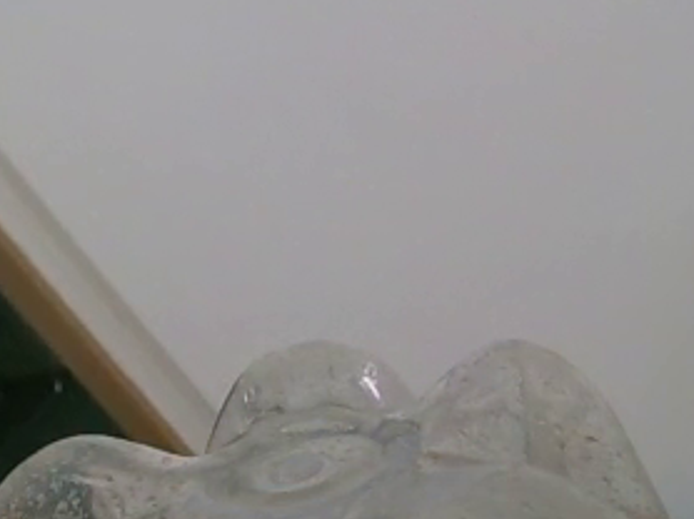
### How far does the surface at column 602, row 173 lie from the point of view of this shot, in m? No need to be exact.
approx. 0.46 m

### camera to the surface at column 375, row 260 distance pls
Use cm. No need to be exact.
approx. 57 cm

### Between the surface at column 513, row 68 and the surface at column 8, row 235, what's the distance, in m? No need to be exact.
approx. 0.44 m

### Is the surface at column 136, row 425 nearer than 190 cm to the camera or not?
yep

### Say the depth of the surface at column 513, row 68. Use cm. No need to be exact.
approx. 45 cm

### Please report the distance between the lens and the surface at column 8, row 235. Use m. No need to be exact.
approx. 0.73 m

